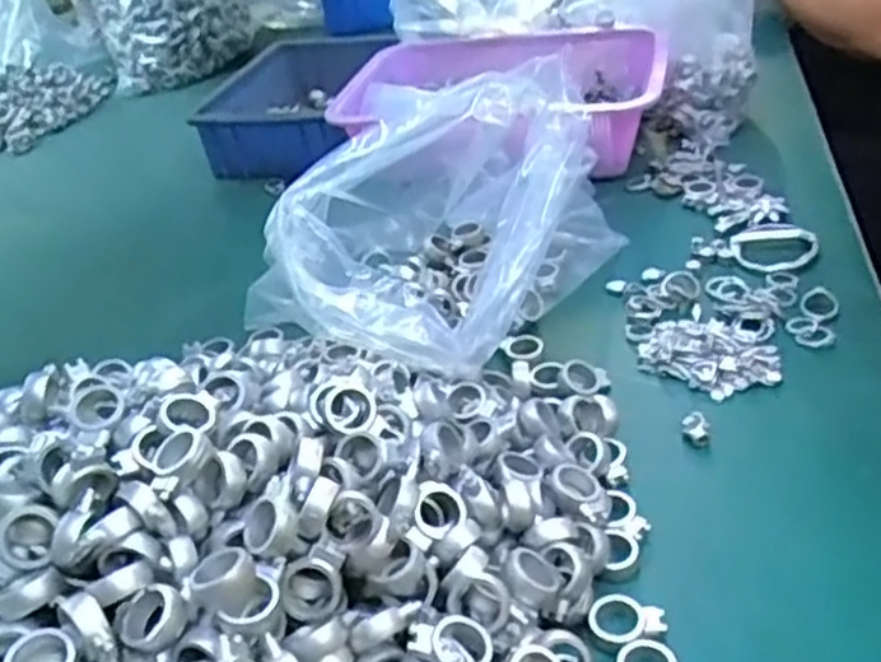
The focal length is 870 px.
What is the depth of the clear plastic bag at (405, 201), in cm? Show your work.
Edges: (265, 242), (627, 242)
Actual span: about 26.1 cm
Span in pixels = 627 - 265 = 362 px
Distance from the camera = focal length * actual span / span in pixels = 870 * 26.1 / 362 = 62.7 cm
